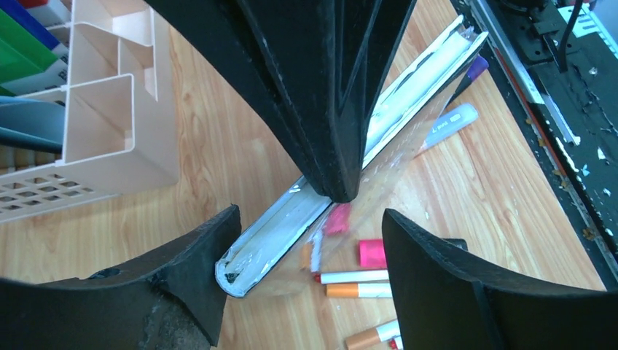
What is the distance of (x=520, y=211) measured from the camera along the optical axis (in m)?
0.326

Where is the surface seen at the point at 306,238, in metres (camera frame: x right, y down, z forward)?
(-0.003, 0.023, 0.118)

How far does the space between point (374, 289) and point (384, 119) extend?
219mm

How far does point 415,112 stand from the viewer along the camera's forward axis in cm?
12.6

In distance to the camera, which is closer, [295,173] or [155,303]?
[155,303]

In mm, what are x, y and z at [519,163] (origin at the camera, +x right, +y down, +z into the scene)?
(225, -16, 343)

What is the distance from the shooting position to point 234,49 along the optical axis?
0.222 ft

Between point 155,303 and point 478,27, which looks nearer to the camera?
point 155,303

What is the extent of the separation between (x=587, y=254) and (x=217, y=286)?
369 mm

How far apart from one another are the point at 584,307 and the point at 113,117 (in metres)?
0.414

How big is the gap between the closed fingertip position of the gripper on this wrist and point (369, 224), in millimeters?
191

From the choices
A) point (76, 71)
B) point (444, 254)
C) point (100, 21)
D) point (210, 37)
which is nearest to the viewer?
point (210, 37)

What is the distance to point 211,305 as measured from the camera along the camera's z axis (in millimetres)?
109

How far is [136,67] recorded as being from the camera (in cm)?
37.5

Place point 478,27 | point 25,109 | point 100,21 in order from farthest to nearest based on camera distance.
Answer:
1. point 478,27
2. point 100,21
3. point 25,109

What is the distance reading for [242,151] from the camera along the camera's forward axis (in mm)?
365

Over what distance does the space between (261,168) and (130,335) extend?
299mm

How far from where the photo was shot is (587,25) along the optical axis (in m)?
0.396

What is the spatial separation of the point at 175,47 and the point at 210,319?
1.360 ft

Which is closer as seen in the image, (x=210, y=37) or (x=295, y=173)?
(x=210, y=37)

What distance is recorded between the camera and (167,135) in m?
0.350

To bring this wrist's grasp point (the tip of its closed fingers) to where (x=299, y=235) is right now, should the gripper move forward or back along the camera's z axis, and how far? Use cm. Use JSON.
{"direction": "back", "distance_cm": 4.2}

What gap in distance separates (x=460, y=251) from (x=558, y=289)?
0.117ft

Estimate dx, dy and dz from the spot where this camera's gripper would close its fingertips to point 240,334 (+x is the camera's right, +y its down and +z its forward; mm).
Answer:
(-69, 132, 150)

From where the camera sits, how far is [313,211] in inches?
4.30

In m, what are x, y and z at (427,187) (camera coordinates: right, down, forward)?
(0.121, 0.011, 0.339)

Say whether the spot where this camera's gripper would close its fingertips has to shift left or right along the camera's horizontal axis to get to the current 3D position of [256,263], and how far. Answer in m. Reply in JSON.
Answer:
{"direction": "left", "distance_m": 0.018}
